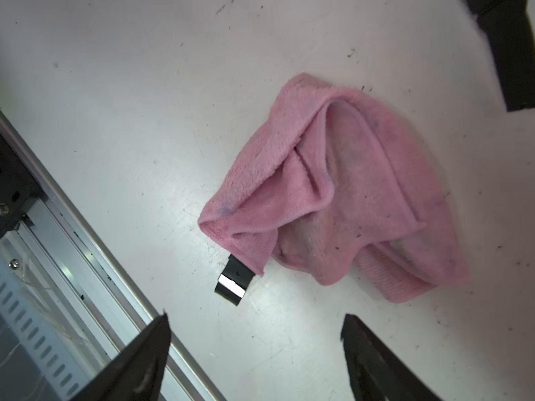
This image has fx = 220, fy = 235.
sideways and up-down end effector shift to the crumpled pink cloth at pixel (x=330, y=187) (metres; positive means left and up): [-0.04, 0.03]
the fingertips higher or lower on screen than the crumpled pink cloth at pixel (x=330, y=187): lower
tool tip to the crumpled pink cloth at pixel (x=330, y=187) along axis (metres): 0.06
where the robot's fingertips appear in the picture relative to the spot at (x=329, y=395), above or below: above
